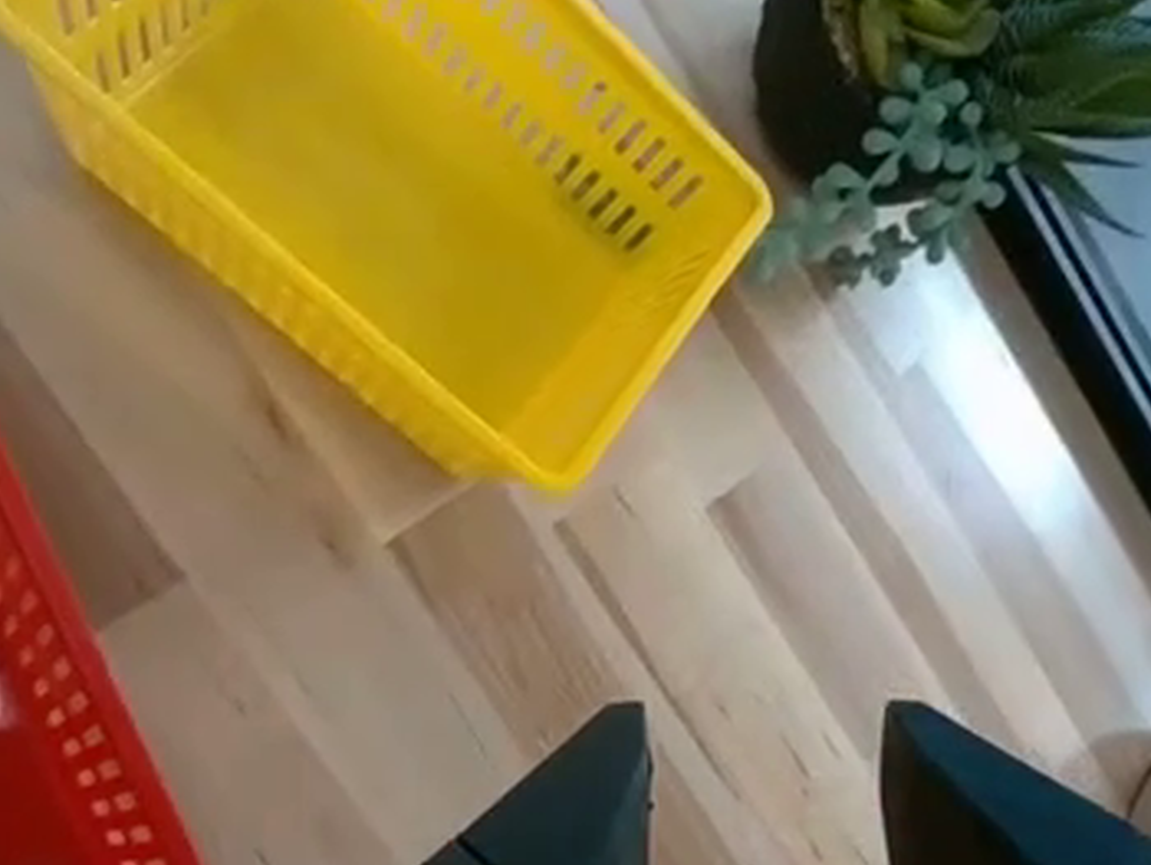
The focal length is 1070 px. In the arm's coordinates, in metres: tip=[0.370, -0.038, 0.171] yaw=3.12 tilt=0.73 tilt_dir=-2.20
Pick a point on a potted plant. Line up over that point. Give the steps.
Potted plant: at (955, 67)
Where the gripper would land: (378, 776)
Error right in the image ≈ 0.145 m
Error up in the image ≈ 0.213 m
Image right, in the arm's axes = (cos(yaw), sin(yaw)) = (cos(3.12), sin(3.12)) = (-1.000, 0.022)
Image up, in the arm's axes = (-sin(yaw), cos(yaw)) = (-0.022, -1.000)
Move = error right × image right + error up × image up = 0.145 × (-1.000, 0.022) + 0.213 × (-0.022, -1.000) = (-0.150, -0.210) m
New position = tip + move = (0.370, -0.038) + (-0.150, -0.210) = (0.220, -0.248) m
Distance to move = √((-0.150)² + (-0.210)²) = 0.258 m
Lined up to begin with (within 0.02 m)? 0.258 ≥ 0.02, so no
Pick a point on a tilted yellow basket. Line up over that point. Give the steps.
Tilted yellow basket: at (379, 185)
Where the gripper would land: (378, 776)
Error right in the image ≈ -0.012 m
Error up in the image ≈ 0.163 m
Image right, in the arm's axes = (cos(yaw), sin(yaw)) = (cos(3.12), sin(3.12)) = (-1.000, 0.022)
Image up, in the arm's axes = (-sin(yaw), cos(yaw)) = (-0.022, -1.000)
Move = error right × image right + error up × image up = -0.012 × (-1.000, 0.022) + 0.163 × (-0.022, -1.000) = (0.008, -0.163) m
New position = tip + move = (0.370, -0.038) + (0.008, -0.163) = (0.378, -0.201) m
Distance to move = √(0.008² + (-0.163)²) = 0.163 m
Lined up to begin with (within 0.02 m)? 0.163 ≥ 0.02, so no
